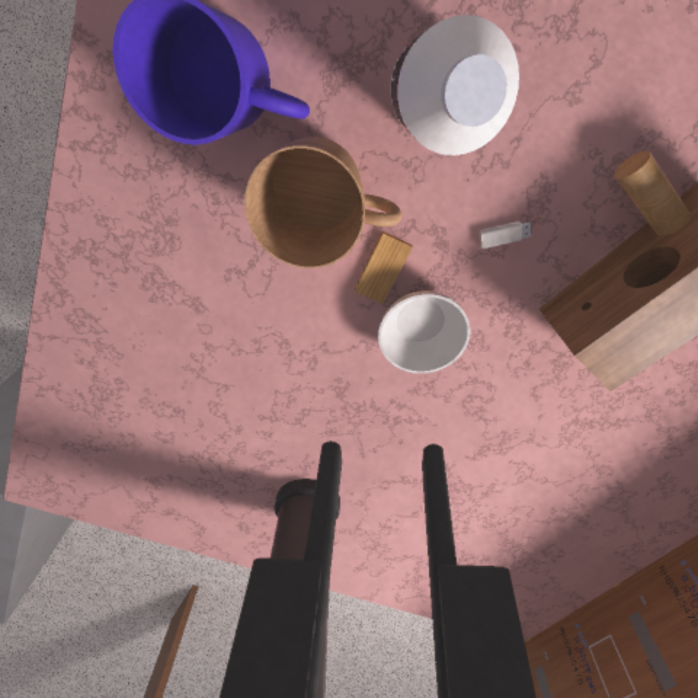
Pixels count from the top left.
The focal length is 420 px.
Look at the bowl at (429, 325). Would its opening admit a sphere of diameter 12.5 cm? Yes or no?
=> No.
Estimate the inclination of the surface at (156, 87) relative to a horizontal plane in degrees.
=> 90°.
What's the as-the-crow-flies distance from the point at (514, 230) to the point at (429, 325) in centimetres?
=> 12.1 cm.
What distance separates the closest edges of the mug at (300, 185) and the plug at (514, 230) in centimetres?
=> 8.7 cm.
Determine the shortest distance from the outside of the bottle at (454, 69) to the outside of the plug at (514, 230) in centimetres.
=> 8.7 cm.
